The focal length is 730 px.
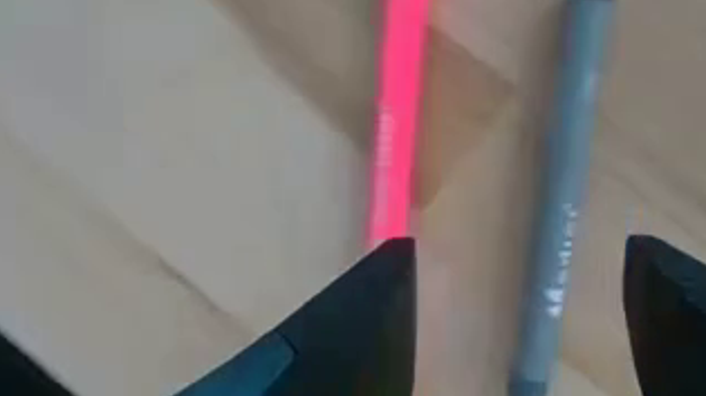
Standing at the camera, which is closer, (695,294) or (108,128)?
(695,294)

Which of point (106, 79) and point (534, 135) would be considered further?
point (106, 79)

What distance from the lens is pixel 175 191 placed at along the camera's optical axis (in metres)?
0.169

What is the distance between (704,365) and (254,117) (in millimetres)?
105

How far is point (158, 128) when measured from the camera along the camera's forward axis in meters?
0.166

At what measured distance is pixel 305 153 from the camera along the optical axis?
152 millimetres

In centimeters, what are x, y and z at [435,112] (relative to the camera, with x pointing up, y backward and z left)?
(1.6, -13.8, -1.6)

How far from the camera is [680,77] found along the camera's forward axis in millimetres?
118

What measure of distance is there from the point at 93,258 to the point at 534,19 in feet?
0.392

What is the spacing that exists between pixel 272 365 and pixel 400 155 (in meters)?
0.075

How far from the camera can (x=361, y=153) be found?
5.80 inches

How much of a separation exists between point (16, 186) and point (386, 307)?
0.135 meters

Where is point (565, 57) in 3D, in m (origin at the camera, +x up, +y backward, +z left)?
(0.025, -0.123, -0.038)

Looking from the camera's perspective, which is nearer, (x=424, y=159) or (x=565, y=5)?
(x=565, y=5)

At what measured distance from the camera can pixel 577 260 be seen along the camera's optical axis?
0.136 metres

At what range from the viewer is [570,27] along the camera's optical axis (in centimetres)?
12.1

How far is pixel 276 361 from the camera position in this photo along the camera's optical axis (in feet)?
0.235

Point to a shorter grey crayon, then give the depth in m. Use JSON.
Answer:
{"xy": [559, 222], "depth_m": 0.132}
